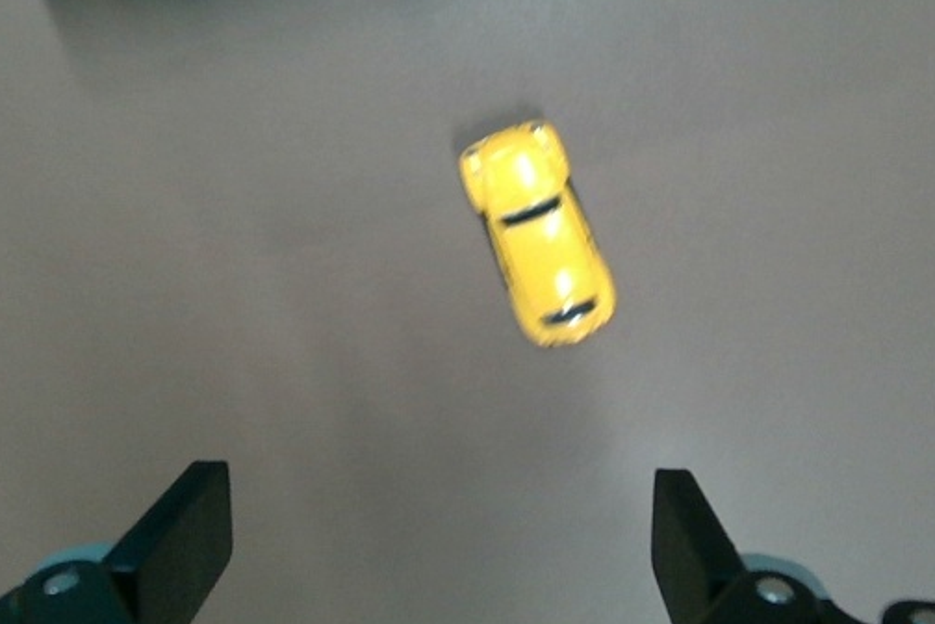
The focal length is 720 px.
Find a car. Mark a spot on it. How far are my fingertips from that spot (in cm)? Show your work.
Where the fingertips would meet: at (443, 508), depth ~ 16.4 cm
Car: at (537, 234), depth ~ 32.1 cm
Ahead = object depth - fingertip depth = 32.1 - 16.4 = 15.7 cm
Right of the fingertips ~ 3.2 cm
Down from the fingertips ~ -6.3 cm
Straight-line distance = sqrt(ahead**2 + right**2 + down**2) = sqrt(15.7**2 + 3.2**2 + (-6.3)**2) = 17.2 cm
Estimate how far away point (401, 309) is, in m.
0.36
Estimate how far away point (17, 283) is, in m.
0.36
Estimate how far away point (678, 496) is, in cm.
13.3
